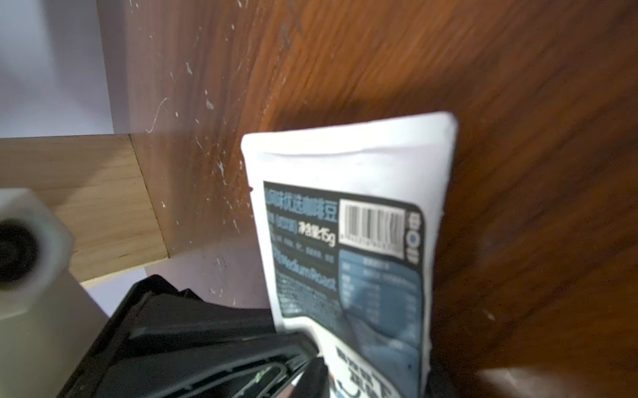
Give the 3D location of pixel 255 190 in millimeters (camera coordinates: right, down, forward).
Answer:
(-26, -3, 131)

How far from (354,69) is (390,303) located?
0.226ft

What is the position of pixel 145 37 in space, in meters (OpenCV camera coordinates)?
(-0.178, -0.157, 0.334)

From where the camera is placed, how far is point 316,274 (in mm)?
108

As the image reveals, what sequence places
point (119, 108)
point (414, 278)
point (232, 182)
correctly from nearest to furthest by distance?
1. point (414, 278)
2. point (232, 182)
3. point (119, 108)

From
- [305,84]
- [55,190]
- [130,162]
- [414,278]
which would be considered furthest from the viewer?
[130,162]

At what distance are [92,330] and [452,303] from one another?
0.16 metres

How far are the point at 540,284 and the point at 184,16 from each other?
247 mm

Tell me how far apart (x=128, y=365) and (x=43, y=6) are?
634 mm

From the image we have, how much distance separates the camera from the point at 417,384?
0.08 meters

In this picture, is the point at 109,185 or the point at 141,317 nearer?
the point at 141,317

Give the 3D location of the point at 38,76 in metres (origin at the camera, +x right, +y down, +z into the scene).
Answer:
(-0.487, -0.200, 0.585)

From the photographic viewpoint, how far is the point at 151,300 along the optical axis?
0.16 meters

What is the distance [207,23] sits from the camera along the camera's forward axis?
7.26 inches

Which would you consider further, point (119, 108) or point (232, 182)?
point (119, 108)

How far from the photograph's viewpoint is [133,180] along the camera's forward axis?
1.609ft

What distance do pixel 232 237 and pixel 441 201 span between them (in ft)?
0.56

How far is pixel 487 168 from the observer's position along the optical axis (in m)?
0.07

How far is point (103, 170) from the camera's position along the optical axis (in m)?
0.47

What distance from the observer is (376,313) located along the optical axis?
0.09 metres

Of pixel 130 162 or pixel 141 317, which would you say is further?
pixel 130 162

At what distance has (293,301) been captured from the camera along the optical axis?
0.12 metres

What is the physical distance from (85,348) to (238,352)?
0.237ft
